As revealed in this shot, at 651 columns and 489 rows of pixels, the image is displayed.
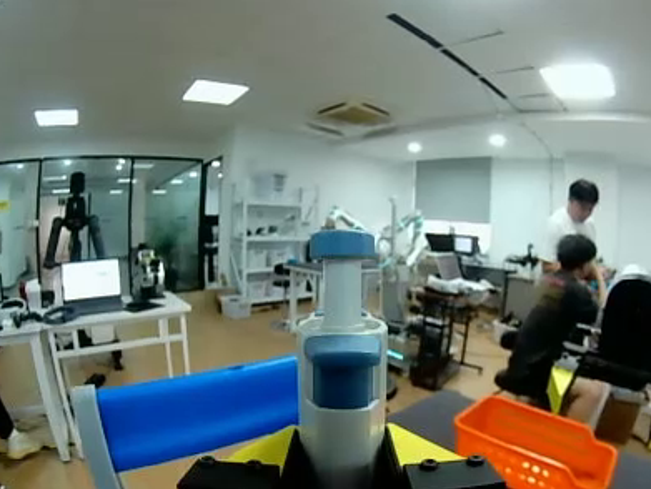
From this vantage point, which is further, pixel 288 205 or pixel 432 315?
pixel 288 205

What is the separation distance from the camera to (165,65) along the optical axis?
2686mm

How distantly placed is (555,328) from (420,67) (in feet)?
7.93

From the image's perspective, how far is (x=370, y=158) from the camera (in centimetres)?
607.9

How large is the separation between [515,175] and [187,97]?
478.2 cm

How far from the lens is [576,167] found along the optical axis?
4.11 meters

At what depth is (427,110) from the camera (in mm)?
3882

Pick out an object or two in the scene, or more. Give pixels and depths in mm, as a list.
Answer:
- pipette (342, 395): 79 mm

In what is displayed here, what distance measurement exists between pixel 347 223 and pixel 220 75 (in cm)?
190.0

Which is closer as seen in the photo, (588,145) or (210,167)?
(588,145)

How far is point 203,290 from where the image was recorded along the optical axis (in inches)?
219.74

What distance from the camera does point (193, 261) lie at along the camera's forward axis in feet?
18.79

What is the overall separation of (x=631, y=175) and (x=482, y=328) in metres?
3.16

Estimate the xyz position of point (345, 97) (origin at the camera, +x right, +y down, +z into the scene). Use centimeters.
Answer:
(20.5, -163.3, 366.0)

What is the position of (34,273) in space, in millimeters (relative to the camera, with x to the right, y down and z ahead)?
(-4446, 234, 4034)

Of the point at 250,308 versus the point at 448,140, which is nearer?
the point at 250,308

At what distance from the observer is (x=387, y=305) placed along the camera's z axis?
3016 mm

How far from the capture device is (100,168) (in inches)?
186.07
